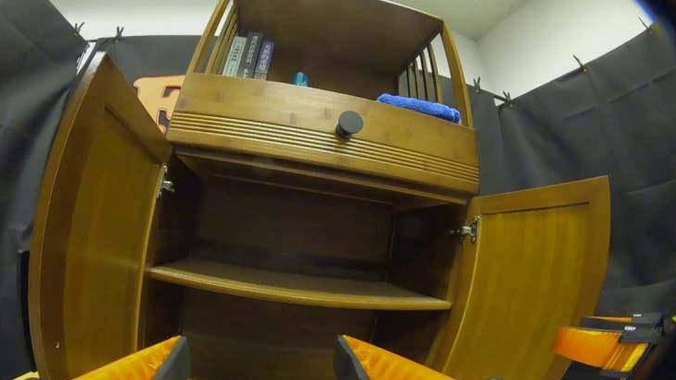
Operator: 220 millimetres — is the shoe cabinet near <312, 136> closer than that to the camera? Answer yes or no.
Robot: no
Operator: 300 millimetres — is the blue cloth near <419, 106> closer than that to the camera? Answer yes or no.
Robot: no
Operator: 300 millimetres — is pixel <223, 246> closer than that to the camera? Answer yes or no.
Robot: no
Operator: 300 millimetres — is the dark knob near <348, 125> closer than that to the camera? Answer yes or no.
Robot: no
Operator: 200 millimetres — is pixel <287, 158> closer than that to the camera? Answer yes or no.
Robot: no
